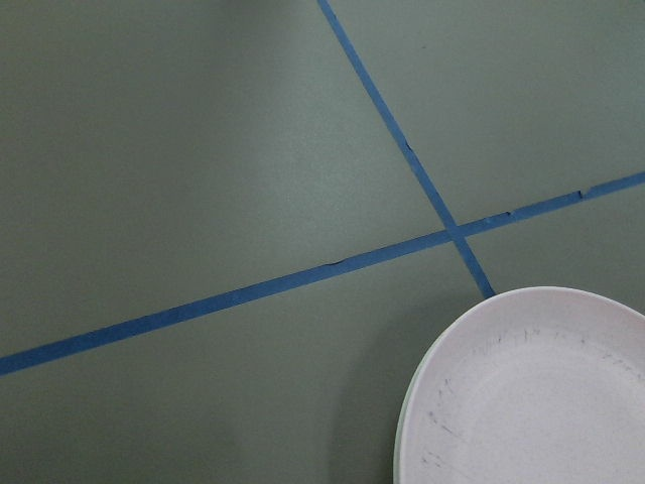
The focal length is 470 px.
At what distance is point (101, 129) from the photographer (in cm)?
33.4

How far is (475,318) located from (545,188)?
16.0cm

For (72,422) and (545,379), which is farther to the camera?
(545,379)

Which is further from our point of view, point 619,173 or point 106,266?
point 619,173

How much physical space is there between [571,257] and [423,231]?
0.379 ft

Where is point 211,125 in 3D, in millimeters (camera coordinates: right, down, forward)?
(-84, -90, 352)

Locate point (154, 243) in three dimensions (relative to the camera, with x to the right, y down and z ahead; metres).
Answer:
(-0.108, -0.001, 0.302)

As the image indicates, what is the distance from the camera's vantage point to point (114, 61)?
1.198 ft

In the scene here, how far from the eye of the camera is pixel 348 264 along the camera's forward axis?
0.317 meters

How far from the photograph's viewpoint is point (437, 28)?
449 mm

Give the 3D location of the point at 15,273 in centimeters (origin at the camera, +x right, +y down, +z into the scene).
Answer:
(-18.3, 1.7, 27.9)

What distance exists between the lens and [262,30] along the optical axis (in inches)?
16.06

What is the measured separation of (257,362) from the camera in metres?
0.278

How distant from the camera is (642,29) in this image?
504 mm

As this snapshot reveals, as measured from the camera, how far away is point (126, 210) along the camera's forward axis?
30.9 centimetres

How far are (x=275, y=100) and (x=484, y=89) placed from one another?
0.621 feet

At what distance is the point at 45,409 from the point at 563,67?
50.4 cm

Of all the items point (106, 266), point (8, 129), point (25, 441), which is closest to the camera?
point (25, 441)

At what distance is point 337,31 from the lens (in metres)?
0.424

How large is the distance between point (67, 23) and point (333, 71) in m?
0.218

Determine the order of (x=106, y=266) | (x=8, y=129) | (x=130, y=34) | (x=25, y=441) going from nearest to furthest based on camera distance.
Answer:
(x=25, y=441) < (x=106, y=266) < (x=8, y=129) < (x=130, y=34)

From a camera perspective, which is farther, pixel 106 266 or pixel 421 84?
pixel 421 84

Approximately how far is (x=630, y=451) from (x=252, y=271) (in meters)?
0.258
